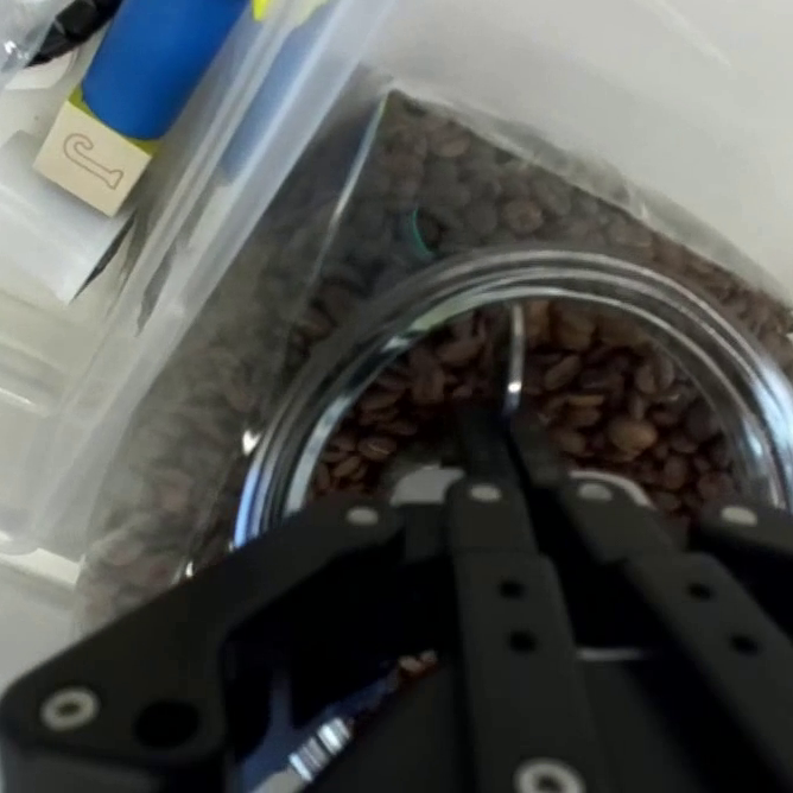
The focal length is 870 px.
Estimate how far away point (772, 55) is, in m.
0.244
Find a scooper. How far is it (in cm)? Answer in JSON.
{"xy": [516, 354], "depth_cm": 18.9}
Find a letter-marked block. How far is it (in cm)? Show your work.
Location: (94, 157)
Opposite edges: (51, 128), (136, 181)
Apparent size = √((136 − 51)² + (181 − 128)²) = 100 px
Physical size ≈ 2.9 cm
Depth = focal length × physical size ÷ apparent size = 870 × 2.9 ÷ 100 = 25.2 cm
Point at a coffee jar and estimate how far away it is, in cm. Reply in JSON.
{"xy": [534, 274], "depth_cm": 17.3}
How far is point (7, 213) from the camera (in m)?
0.284
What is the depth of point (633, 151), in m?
0.273
